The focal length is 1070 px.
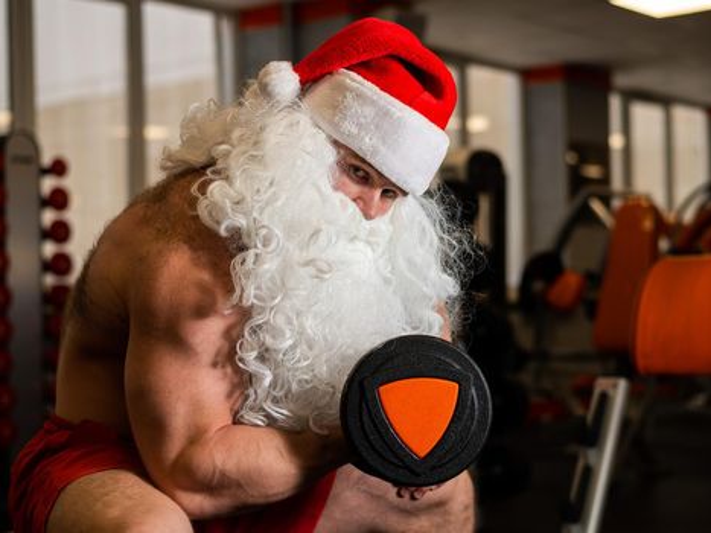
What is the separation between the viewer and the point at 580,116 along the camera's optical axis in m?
8.49

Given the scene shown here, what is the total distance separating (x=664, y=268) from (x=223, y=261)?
4.03 feet

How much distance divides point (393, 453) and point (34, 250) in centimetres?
293

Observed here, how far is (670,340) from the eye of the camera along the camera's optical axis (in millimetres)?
2192

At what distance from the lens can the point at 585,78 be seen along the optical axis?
8.31 m

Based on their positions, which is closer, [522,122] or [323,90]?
[323,90]

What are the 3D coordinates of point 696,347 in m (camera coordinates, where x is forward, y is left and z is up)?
(2.15, -0.69, -0.17)

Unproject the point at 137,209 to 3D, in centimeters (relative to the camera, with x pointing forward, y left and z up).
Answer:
(149, 30, 8)

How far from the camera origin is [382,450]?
127 cm

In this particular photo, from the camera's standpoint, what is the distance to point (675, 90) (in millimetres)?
7931

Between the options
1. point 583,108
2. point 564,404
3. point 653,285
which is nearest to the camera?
point 653,285

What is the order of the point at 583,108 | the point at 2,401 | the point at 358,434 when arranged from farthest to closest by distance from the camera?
the point at 583,108, the point at 2,401, the point at 358,434

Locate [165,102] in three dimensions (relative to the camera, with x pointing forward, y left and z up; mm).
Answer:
(6194, 1089, 938)

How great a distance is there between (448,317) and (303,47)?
203 inches

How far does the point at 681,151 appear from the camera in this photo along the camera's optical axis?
9.32 m

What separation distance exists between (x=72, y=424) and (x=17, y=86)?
4.07 metres

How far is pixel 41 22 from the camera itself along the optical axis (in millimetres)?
5418

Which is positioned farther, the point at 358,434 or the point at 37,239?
the point at 37,239

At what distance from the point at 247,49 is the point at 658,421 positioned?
10.9 ft

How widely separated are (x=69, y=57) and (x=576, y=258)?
302 centimetres

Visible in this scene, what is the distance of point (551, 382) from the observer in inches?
231

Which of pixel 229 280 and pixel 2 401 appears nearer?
pixel 229 280

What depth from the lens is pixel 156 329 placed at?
1.33 meters
